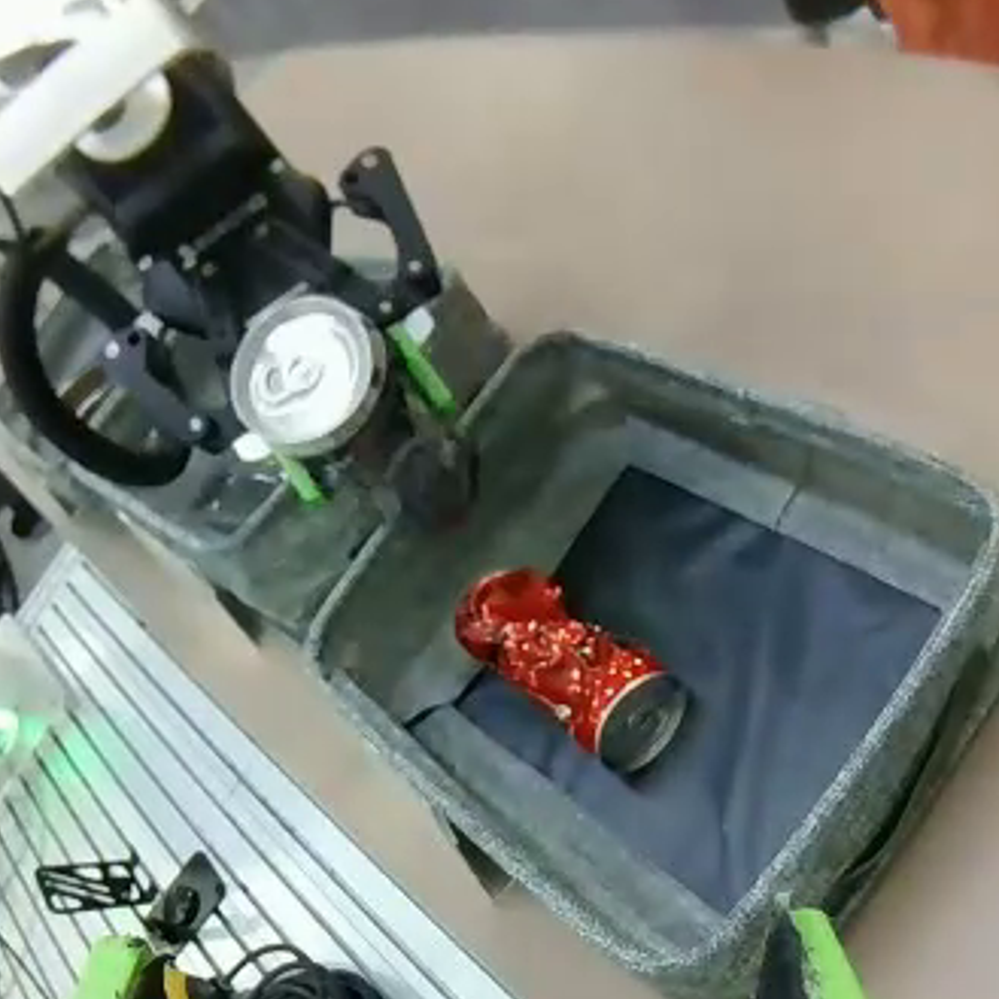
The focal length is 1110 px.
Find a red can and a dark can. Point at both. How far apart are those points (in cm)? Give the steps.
Red can: at (569, 666), depth: about 49.7 cm
Dark can: at (314, 365), depth: about 37.4 cm
Offset in the image plane: about 14.7 cm
Depth offset = 49.7 - 37.4 = 12.3 cm
Total distance = sqrt(offset in the image plane^2 + depth offset^2) = sqrt(14.7^2 + 12.3^2) = 19.2 cm
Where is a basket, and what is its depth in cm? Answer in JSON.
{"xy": [918, 526], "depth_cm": 44.0}
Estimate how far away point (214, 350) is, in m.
0.41
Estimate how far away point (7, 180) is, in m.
0.34
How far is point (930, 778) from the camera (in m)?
0.40
